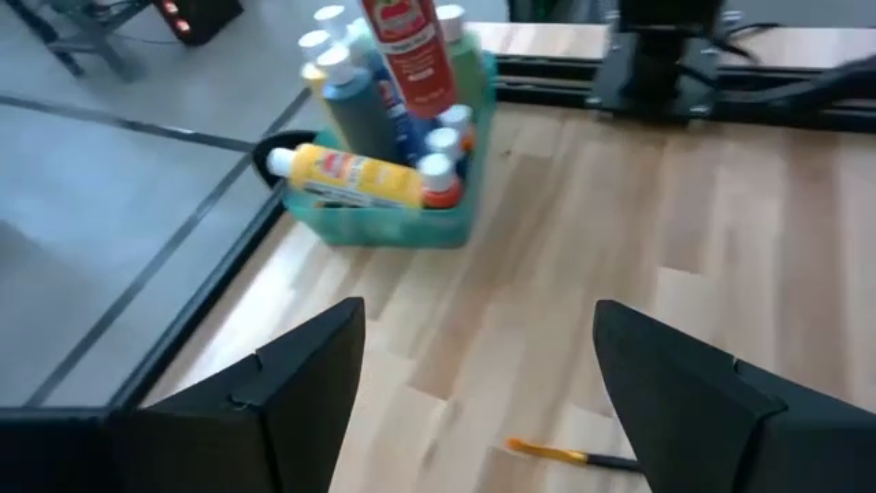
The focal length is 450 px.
fingertips—the yellow bottle at (353,180) distance? Give it in inches. The fingertips are 13.0 inches from the yellow bottle at (353,180).
What depth does the camera see the orange-tipped brush at? Give it in inches. 12.4 inches, roughly.
How far left or right, up or down, and forward or back must the fingertips move to reach the white-capped blue bottle at (351,34)? Give it in inches. 3.9 inches left, 4.2 inches up and 15.0 inches forward in the gripper frame.
Relative to the gripper, how far over to the left or right is the orange-tipped brush? Give it in inches. 3.2 inches right, approximately.
I'm the arm. In my wrist camera, how far is the orange-tipped brush above or below where I'm pointing? Give it in inches. That's 7.5 inches down, gripper frame.
